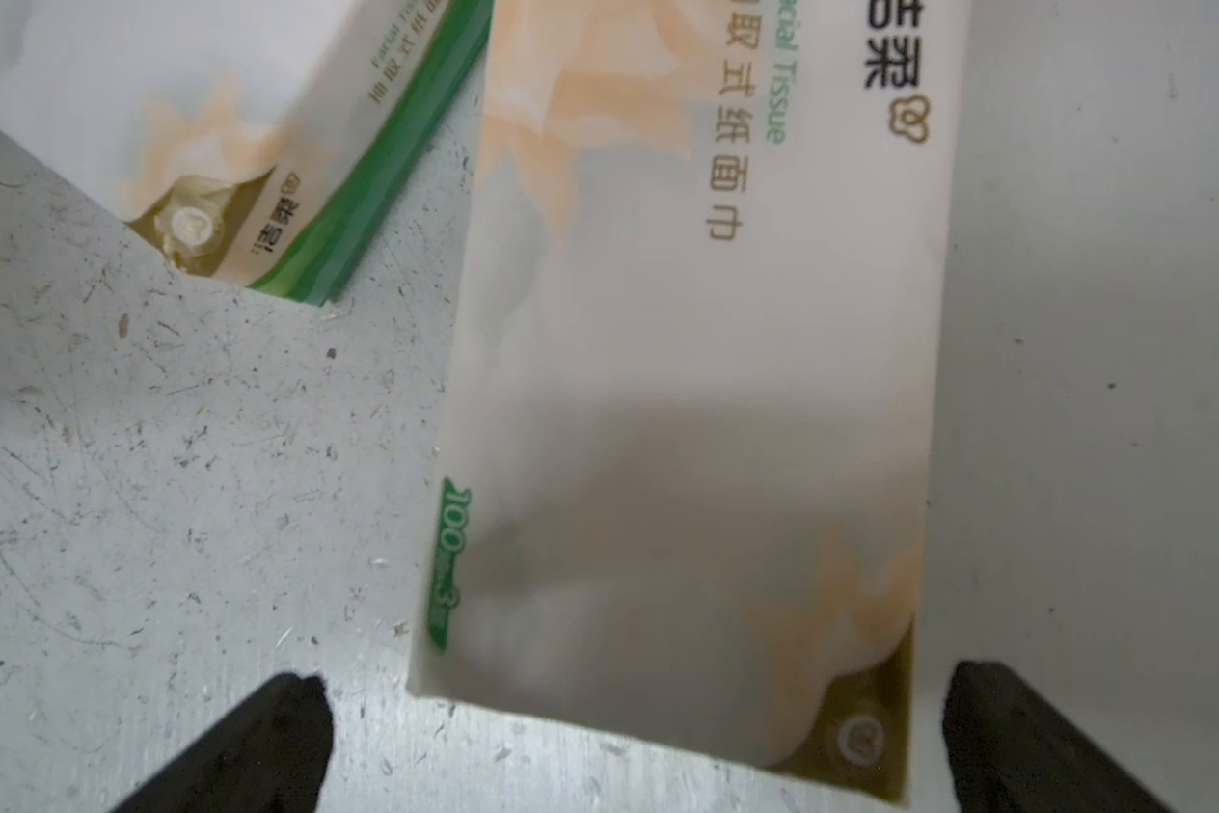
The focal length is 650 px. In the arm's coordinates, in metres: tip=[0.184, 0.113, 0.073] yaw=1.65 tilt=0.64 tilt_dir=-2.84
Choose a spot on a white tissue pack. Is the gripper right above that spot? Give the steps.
White tissue pack: at (219, 32)
Where the gripper would land: (639, 679)
Offset right in the picture ≈ -0.091 m
Offset up in the picture ≈ 0.118 m
Picture right, in the arm's axes = (cos(yaw), sin(yaw)) = (cos(1.65), sin(1.65)) = (-0.079, 0.997)
Picture up, in the arm's axes = (-sin(yaw), cos(yaw)) = (-0.997, -0.079)
Move = offset right × picture right + offset up × picture up = -0.091 × (-0.079, 0.997) + 0.118 × (-0.997, -0.079) = (-0.110, -0.100) m
Target = tip + move = (0.184, 0.113) + (-0.110, -0.100) = (0.074, 0.013) m
Distance to move = √((-0.110)² + (-0.100)²) = 0.149 m
Lined up (within 0.02 m)? 0.149 ≥ 0.02, so no
